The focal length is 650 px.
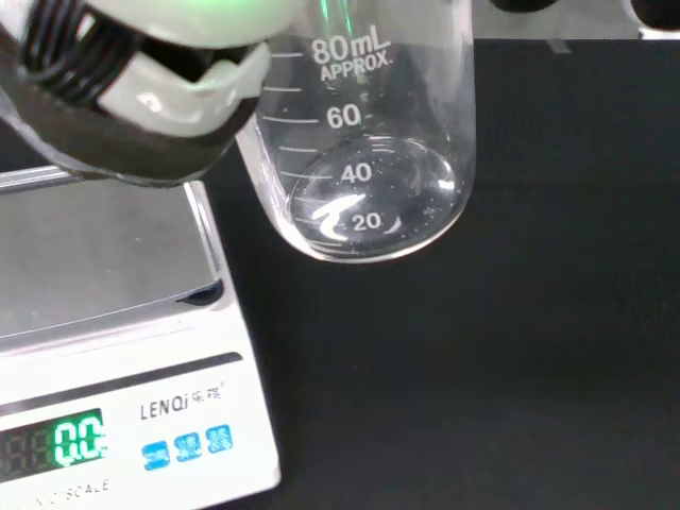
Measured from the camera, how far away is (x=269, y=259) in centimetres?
44.1

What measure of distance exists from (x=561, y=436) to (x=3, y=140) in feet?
1.484

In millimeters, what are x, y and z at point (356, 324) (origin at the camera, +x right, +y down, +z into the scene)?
(8, 42, 400)

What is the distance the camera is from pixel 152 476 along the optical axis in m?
0.321

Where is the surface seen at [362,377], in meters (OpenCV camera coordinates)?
(0.011, 0.070, 0.371)

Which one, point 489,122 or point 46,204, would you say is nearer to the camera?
point 46,204

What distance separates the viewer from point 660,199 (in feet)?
1.628

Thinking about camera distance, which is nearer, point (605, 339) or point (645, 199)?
point (605, 339)

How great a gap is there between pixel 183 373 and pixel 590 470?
21.8 cm

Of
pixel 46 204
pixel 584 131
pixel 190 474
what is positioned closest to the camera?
pixel 190 474

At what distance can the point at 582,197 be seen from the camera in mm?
496

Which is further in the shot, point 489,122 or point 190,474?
point 489,122

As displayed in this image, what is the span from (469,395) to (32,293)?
25.4 centimetres

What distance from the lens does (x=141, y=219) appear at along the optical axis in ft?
1.398

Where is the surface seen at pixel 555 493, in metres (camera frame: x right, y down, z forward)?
(0.106, 0.119, 0.328)

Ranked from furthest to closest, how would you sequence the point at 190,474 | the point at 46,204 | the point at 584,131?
the point at 584,131, the point at 46,204, the point at 190,474

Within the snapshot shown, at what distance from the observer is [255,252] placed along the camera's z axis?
447 mm

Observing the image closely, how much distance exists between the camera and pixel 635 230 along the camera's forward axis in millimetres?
469

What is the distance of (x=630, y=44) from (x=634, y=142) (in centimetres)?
20.6

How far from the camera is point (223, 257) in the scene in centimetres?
40.2

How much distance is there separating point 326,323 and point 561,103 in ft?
1.133

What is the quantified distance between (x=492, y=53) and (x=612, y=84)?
4.84 inches

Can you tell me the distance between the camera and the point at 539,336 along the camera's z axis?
1.292 ft
